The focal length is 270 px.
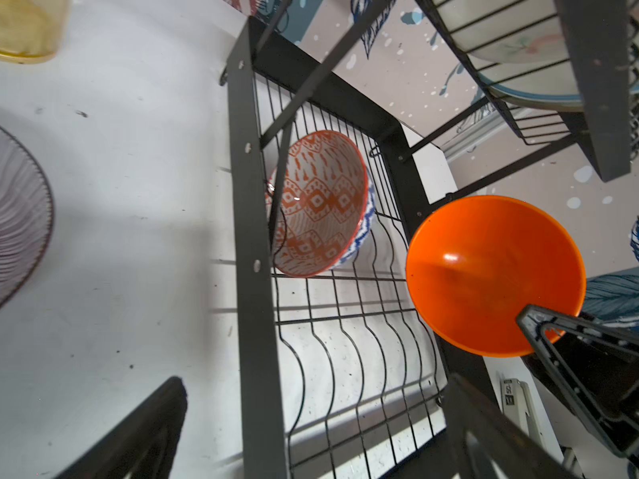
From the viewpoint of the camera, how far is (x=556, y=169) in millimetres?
648

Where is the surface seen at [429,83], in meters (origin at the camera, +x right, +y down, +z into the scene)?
(0.258, -0.342, 0.630)

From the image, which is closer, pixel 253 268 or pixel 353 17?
pixel 253 268

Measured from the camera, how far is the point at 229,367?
20.5cm

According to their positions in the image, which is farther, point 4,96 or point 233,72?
point 233,72

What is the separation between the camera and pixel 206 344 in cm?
20.0

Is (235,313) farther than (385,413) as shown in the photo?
No

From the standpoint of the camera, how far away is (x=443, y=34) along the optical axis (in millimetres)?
178

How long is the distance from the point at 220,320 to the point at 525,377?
651 mm

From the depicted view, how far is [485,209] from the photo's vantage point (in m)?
0.223

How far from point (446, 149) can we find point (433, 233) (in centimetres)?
70.8

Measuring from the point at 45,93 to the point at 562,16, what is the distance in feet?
0.990

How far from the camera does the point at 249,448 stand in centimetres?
16.2

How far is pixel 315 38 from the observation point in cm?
48.3

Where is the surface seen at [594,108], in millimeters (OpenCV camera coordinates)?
(152, -68, 151)

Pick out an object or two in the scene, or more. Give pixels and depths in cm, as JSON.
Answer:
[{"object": "blue-patterned bowl", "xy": [321, 202], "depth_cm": 27.3}, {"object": "orange bowl", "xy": [491, 274], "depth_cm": 22.8}]

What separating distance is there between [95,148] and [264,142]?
0.126 meters

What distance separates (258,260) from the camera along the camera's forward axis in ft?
0.600
